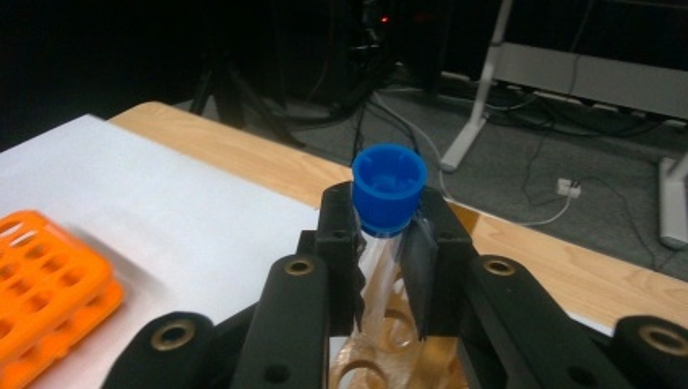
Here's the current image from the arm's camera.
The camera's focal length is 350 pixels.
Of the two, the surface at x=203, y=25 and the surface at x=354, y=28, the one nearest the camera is the surface at x=203, y=25.
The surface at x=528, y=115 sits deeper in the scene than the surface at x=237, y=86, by 0.8 ft.
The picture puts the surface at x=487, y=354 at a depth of 0.2 ft.
